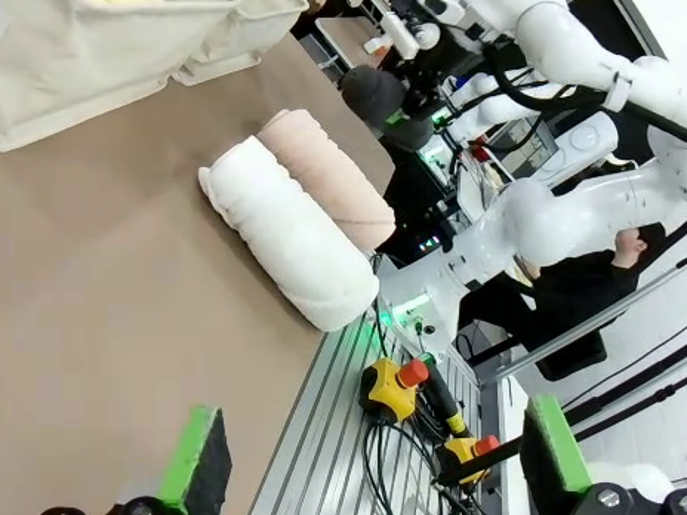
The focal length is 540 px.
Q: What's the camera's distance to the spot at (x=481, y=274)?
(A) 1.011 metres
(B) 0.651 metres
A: A
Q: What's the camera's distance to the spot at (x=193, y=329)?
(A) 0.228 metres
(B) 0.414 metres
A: B
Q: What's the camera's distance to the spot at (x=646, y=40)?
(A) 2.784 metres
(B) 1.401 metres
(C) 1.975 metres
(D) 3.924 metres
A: D
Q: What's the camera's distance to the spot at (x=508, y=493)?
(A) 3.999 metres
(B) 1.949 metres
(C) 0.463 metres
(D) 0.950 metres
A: D
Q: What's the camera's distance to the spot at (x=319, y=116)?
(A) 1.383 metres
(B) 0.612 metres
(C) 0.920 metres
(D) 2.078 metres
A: C
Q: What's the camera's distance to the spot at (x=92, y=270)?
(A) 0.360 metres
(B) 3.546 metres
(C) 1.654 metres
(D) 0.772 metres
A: A
